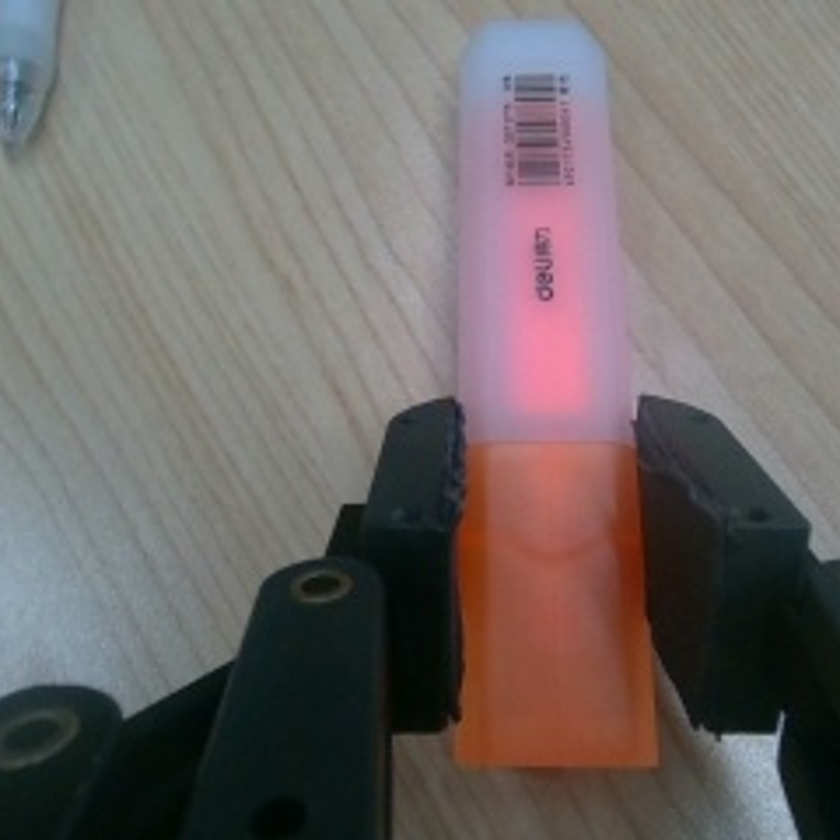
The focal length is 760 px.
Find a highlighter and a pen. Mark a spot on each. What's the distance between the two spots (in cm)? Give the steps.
Highlighter: pixel (558, 649), depth ≈ 7.6 cm
Pen: pixel (22, 75), depth ≈ 13.9 cm
Gap across the image ≈ 12.6 cm
Depth gap = 13.9 − 7.6 = 6.3 cm
Distance = √(gap across the image² + depth gap²) = √(12.6² + 6.3²) = 14.1 cm
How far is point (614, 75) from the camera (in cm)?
14.3
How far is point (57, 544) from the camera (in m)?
0.11
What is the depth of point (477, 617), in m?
0.08
